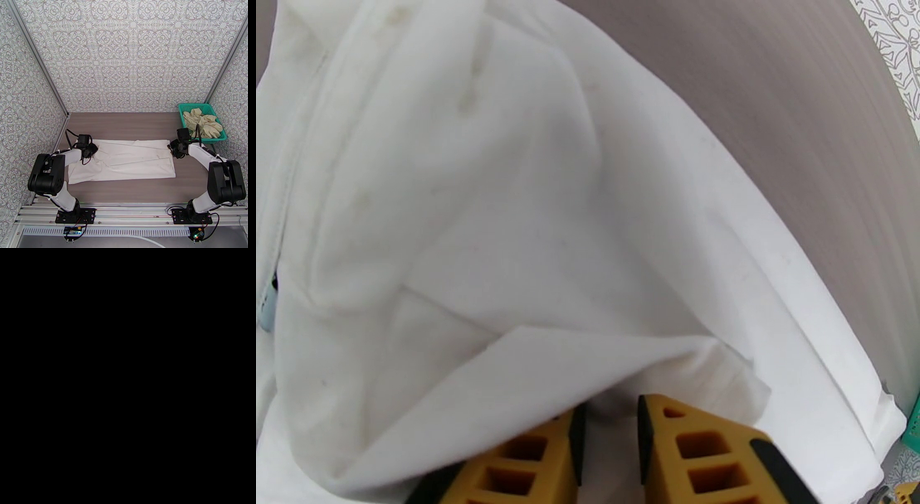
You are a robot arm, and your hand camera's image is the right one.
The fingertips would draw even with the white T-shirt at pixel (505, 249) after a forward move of 18 millimeters.
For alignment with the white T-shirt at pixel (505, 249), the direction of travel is left.
